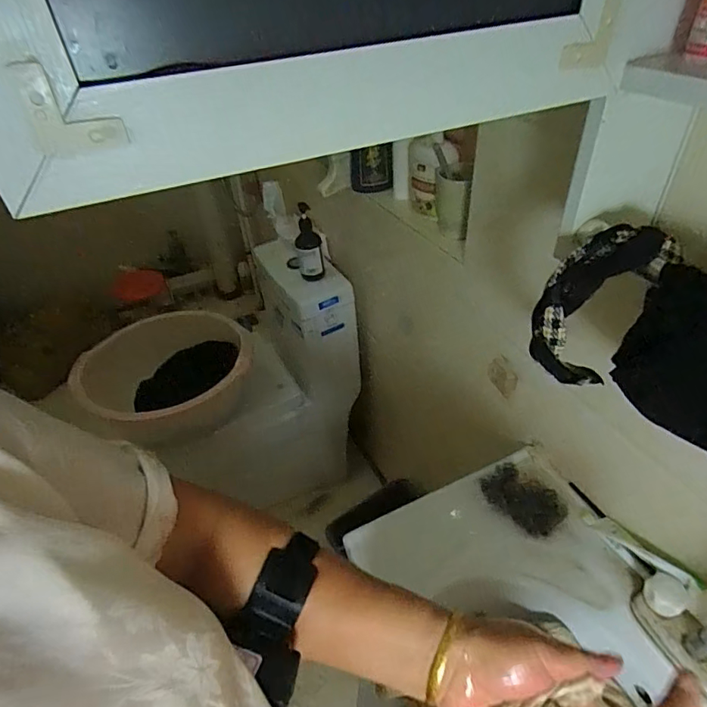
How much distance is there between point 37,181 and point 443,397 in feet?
3.389

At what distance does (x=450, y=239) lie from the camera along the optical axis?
82.1cm

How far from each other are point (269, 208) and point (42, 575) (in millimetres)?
1115

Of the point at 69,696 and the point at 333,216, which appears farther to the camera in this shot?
the point at 333,216

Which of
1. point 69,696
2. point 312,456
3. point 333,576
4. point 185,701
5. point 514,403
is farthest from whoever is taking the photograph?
point 312,456

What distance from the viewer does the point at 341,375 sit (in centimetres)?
124.5

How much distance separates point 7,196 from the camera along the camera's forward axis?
0.696ft

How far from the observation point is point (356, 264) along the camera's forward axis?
1213 millimetres

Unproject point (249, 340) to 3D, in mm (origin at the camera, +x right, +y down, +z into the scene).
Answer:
(-268, -34, 1226)

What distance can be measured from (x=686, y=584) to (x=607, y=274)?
0.406 meters

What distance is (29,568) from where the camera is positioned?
6.82 inches

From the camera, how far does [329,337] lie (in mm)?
1191

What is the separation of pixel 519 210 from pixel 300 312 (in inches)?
23.68

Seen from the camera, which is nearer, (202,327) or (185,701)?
(185,701)

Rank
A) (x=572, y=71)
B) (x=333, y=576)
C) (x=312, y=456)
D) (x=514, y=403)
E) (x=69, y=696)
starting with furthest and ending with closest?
(x=312, y=456), (x=514, y=403), (x=333, y=576), (x=572, y=71), (x=69, y=696)

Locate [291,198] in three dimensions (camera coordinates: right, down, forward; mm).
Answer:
(-149, -374, 1149)

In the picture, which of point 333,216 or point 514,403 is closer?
point 514,403

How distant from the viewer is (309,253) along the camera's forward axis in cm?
109.0

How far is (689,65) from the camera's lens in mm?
311

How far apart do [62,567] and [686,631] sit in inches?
24.33

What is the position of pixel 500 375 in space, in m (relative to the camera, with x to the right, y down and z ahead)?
(0.238, 0.036, 0.770)

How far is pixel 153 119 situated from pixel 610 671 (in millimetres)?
412

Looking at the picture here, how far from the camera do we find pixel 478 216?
738 millimetres
